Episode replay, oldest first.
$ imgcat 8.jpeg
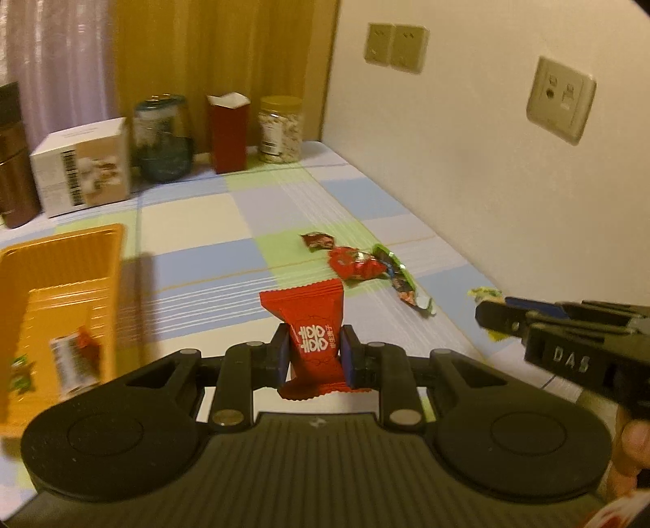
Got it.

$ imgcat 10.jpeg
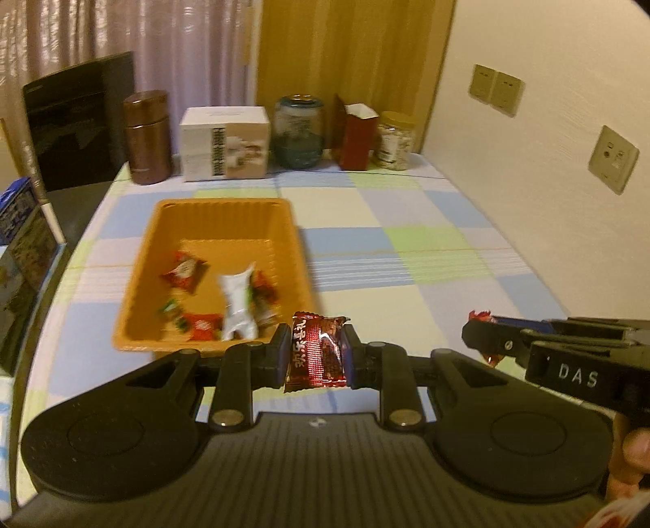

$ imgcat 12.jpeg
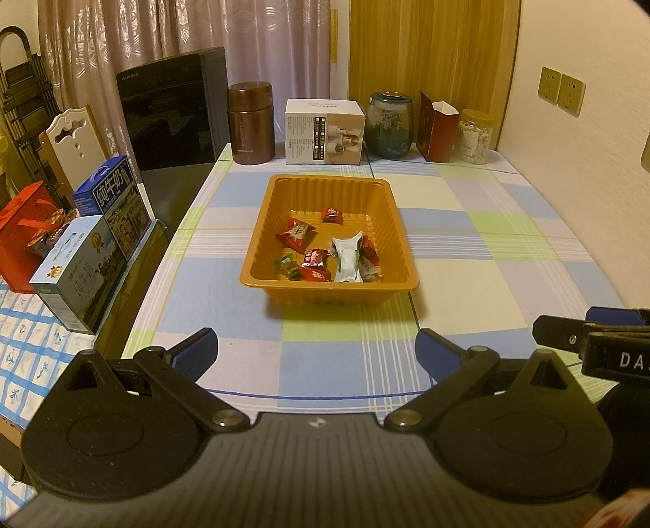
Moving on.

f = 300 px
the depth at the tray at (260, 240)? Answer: 398 millimeters
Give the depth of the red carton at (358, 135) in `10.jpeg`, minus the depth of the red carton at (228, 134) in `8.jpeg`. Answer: 121 millimeters
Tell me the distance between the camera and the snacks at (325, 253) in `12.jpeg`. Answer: 455 millimeters
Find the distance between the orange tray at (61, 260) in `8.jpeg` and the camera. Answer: 292 millimeters
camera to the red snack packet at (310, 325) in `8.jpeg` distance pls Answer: 142 millimeters
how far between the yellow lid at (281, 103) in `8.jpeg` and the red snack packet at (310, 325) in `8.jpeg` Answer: 553 millimeters
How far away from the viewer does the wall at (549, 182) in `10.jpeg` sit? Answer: 447 millimeters
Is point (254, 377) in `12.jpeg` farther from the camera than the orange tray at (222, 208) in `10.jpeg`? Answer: no
